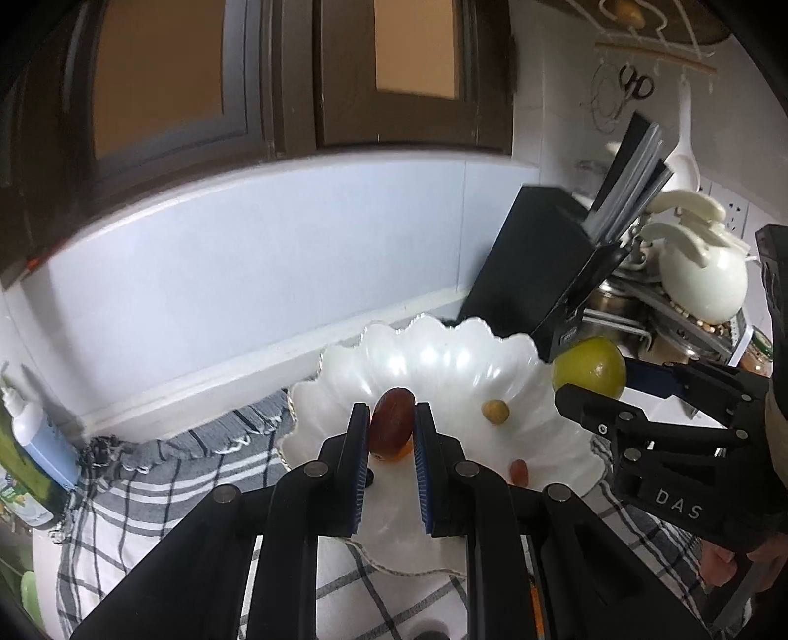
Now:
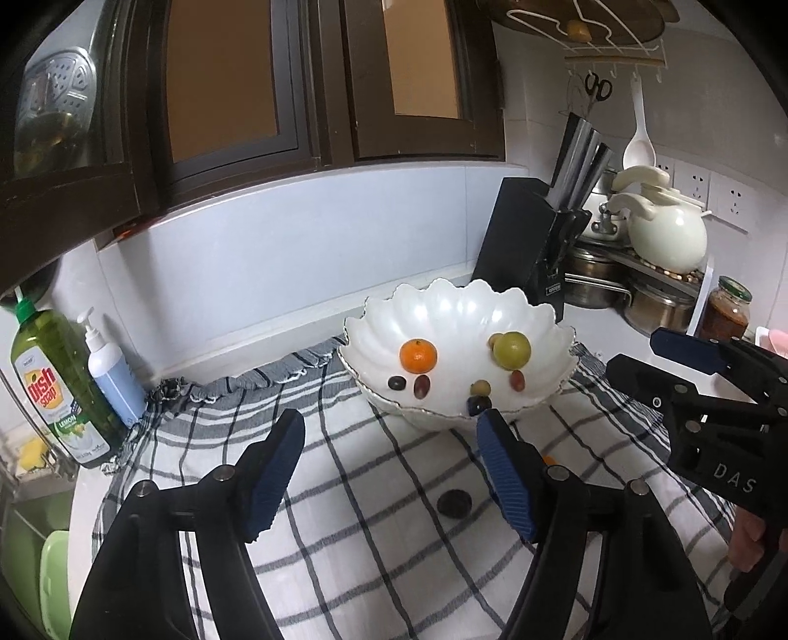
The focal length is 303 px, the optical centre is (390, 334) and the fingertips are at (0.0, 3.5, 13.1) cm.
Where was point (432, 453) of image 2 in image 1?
[405, 578]
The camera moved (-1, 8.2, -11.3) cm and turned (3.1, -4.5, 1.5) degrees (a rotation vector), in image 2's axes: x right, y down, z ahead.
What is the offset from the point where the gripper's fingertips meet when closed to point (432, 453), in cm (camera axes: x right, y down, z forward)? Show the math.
Same point in image 1: (405, 578)
Lens distortion: too large to triangulate
Depth ≈ 28.6 cm
Right of the camera ≈ 4.2 cm
Down from the camera ≈ 11.9 cm
Offset = (right, down, depth) − fingertips = (4.2, 11.9, 28.6) − (0.0, 3.5, 13.1) = (4.2, 8.4, 15.5) cm
Between the fingers? no
